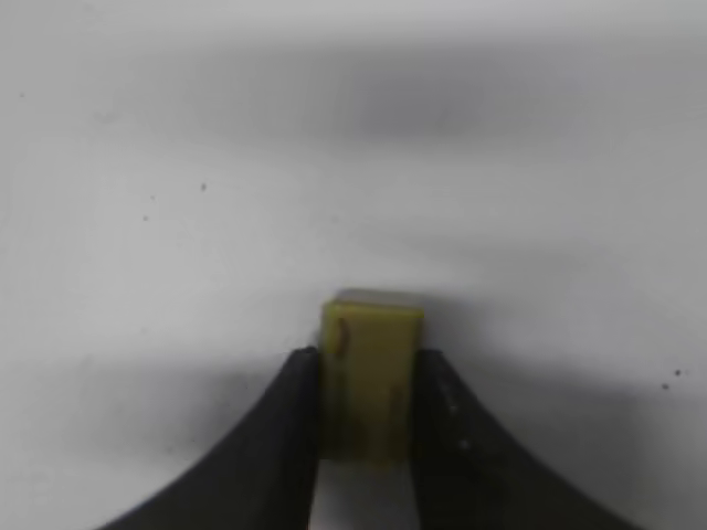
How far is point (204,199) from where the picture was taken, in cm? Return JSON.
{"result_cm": 13.2}
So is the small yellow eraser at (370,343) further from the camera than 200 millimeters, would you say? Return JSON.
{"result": false}
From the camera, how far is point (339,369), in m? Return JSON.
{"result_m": 0.113}
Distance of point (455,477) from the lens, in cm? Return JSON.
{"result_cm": 7.7}
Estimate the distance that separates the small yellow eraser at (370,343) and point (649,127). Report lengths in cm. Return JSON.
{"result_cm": 7.8}
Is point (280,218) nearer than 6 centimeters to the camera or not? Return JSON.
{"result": false}
